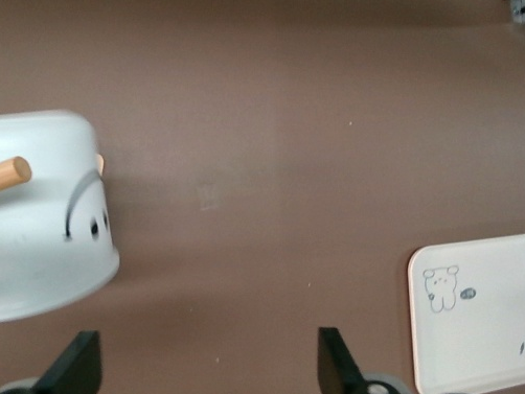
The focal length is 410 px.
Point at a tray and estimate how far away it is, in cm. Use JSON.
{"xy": [487, 298], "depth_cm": 59.0}
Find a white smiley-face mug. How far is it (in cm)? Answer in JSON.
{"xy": [31, 249], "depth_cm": 18.3}
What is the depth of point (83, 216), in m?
0.201
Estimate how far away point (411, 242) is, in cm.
56.4
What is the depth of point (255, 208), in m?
0.510
